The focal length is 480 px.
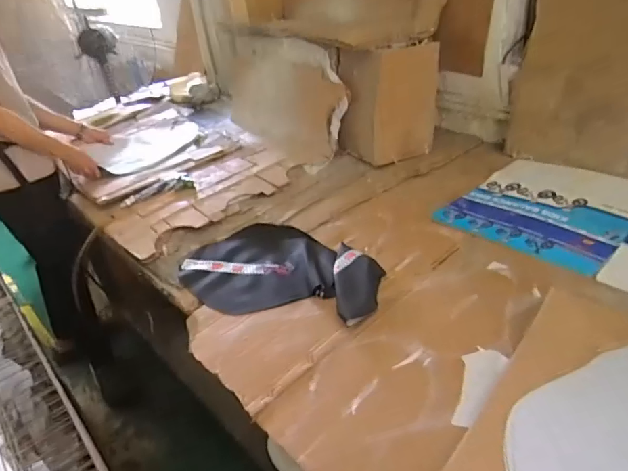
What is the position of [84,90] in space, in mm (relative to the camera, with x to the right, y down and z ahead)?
(-1180, -745, 2451)

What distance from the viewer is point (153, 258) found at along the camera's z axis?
1.257 meters

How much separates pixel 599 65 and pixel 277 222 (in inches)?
39.08

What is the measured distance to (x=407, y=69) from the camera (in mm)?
1392

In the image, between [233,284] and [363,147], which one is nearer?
[233,284]

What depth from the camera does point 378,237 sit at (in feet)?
4.016

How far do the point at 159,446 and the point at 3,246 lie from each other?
145.0cm

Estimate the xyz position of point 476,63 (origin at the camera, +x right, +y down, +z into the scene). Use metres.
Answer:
(0.525, -0.557, 1.544)

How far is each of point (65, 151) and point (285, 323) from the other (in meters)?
1.012

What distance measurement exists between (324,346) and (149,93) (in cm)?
171.7

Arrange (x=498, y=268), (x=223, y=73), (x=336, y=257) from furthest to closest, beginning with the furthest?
(x=223, y=73) → (x=336, y=257) → (x=498, y=268)

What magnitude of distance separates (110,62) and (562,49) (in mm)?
1993

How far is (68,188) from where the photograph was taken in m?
1.635

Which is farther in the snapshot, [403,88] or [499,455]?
[403,88]

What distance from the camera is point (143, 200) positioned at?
1460 mm

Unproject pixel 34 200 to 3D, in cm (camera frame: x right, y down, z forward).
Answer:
(-90.1, -11.3, 154.1)

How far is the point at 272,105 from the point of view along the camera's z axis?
177.0cm

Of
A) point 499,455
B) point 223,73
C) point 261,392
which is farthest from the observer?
point 223,73

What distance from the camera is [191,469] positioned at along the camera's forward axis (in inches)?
53.80

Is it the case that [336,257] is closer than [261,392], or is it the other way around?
[261,392]

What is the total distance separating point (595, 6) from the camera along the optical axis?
1.300 m

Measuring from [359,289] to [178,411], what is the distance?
3.136 ft

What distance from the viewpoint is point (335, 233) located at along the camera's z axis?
1.316 m
